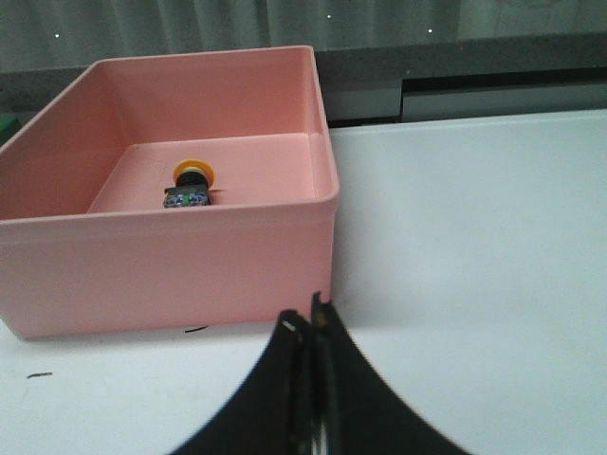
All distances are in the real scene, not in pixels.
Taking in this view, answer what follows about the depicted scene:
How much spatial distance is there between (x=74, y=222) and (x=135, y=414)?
115mm

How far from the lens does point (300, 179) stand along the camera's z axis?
0.475 m

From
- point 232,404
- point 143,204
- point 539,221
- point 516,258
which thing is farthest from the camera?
point 143,204

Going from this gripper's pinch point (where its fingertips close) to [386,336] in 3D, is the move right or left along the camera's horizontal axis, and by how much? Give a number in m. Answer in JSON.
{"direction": "right", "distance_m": 0.053}

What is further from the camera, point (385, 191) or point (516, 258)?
point (385, 191)

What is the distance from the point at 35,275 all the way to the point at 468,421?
0.262 meters

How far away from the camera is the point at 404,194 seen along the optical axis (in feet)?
1.462

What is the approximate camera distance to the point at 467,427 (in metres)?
0.253

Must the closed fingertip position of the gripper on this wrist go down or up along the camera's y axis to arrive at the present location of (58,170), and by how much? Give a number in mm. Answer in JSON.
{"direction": "up", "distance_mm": 72}

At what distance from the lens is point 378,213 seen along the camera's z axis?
0.421 meters

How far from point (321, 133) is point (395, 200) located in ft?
0.409

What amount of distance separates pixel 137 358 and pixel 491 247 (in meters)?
0.276

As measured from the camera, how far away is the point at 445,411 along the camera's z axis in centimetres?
26.1

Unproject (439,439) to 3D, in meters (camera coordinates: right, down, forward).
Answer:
(0.019, 0.030, 0.064)

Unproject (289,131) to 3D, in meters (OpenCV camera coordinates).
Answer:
(-0.013, -0.102, 0.559)

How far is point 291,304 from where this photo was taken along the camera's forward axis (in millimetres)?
311

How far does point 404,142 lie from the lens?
1.750ft

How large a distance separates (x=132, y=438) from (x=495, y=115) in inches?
20.83

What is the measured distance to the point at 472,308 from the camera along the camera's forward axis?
0.322 m

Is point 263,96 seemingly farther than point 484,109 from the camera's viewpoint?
No

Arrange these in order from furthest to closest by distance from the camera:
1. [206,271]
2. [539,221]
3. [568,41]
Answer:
[568,41] > [539,221] > [206,271]

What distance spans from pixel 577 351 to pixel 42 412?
1.056ft

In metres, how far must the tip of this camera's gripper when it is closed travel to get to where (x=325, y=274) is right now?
0.180

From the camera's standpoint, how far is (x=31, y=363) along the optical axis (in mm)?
305

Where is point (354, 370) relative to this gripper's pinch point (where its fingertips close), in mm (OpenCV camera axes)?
(7, -5, -33)

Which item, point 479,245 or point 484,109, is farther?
point 484,109

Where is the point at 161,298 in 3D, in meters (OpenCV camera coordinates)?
(-0.089, 0.052, 0.300)
